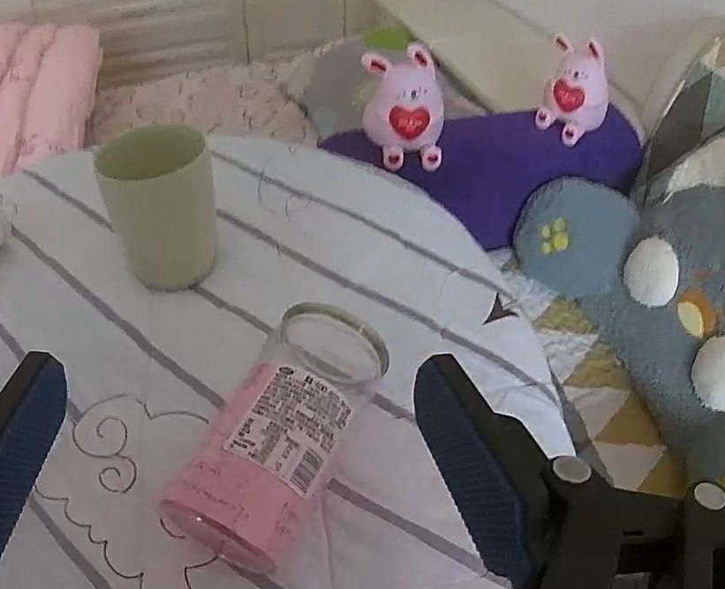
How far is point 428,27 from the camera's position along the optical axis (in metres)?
1.356

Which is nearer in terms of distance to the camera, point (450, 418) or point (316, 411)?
point (450, 418)

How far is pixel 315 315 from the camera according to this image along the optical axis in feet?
1.145

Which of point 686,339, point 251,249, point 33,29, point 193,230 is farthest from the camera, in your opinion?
point 33,29

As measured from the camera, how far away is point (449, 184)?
0.743 meters

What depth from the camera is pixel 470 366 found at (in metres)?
0.336

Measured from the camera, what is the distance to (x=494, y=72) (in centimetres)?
116.8

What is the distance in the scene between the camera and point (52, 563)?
8.80 inches

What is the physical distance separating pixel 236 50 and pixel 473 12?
91.2 centimetres

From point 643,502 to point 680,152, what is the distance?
2.827ft

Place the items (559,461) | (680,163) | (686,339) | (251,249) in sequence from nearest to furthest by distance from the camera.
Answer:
(559,461) < (251,249) < (686,339) < (680,163)

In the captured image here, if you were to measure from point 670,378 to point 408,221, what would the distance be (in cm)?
45.4

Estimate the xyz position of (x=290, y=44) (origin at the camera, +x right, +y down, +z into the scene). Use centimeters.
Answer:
(-24.6, -94.7, 190.9)

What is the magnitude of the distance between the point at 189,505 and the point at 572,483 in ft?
0.557

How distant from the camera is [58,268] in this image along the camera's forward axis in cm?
36.5

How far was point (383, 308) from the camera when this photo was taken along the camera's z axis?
14.32 inches

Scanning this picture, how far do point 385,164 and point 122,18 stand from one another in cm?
148.6

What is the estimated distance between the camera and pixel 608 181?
2.664 ft

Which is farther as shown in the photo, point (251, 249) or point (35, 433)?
point (251, 249)

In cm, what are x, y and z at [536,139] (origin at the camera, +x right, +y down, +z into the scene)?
(27.4, -22.4, 78.1)

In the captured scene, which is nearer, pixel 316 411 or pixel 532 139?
pixel 316 411

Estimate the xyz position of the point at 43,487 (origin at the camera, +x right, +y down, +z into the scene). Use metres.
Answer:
(-0.167, 0.113, 0.251)

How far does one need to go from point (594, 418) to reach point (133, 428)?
605 millimetres
